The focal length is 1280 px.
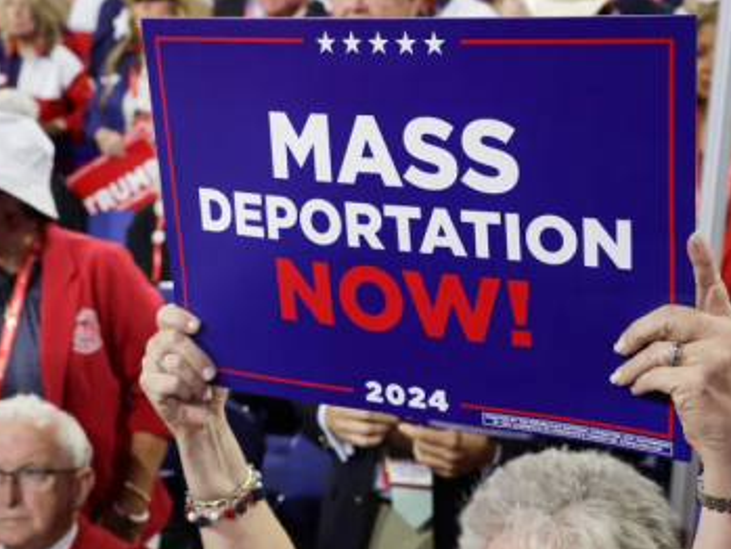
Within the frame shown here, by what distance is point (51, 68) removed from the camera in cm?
631

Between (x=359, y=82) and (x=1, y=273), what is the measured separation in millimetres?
1823

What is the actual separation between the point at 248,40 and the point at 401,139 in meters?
0.22

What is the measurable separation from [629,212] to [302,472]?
1.93 m

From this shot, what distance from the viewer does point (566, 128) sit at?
135 cm

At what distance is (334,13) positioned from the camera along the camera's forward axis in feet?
10.3

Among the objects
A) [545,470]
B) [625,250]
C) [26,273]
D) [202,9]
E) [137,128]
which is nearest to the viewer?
[625,250]

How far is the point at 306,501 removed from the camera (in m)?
3.13

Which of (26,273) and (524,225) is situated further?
(26,273)

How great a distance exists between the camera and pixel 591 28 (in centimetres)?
130

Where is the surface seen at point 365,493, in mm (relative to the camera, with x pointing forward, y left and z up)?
(2465, 0, -422)

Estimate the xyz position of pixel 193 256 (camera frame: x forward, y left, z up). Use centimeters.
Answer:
(159, 21, 2)

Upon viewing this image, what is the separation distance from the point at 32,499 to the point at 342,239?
4.52 ft

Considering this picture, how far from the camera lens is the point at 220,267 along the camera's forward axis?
62.0 inches

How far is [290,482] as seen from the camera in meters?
3.16

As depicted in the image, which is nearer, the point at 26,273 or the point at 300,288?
the point at 300,288

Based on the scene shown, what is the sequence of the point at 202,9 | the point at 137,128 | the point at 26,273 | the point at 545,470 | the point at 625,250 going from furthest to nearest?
1. the point at 202,9
2. the point at 137,128
3. the point at 26,273
4. the point at 545,470
5. the point at 625,250

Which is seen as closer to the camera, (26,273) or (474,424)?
(474,424)

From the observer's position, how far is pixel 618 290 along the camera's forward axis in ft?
4.51

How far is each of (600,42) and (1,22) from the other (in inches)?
231

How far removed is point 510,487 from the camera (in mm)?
1682

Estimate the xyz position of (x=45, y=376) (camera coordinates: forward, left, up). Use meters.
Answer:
(2.88, 0.73, -0.23)

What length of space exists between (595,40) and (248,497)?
0.75m
